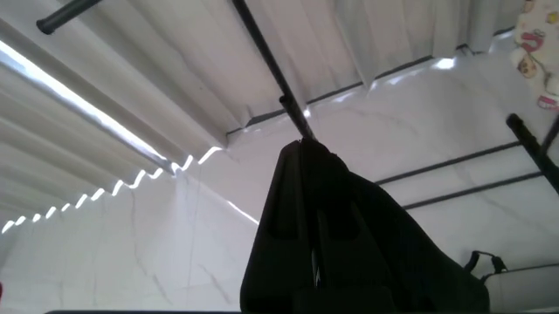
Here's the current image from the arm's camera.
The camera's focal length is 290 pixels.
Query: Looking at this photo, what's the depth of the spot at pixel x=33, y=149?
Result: Somewhere near 163.5 cm.
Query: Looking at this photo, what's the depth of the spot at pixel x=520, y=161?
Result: Somewhere near 108.2 cm.
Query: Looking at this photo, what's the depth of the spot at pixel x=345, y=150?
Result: Somewhere near 143.5 cm.
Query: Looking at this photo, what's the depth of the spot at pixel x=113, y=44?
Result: Somewhere near 120.6 cm.
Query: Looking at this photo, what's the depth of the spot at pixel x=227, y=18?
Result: Somewhere near 121.7 cm.
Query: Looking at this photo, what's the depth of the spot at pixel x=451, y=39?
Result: Somewhere near 136.4 cm.
